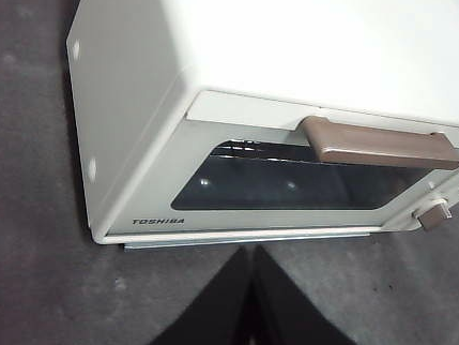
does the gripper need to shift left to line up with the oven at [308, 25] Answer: no
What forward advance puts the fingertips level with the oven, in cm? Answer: 22.6 cm
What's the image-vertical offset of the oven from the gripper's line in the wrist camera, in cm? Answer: 3.1 cm up
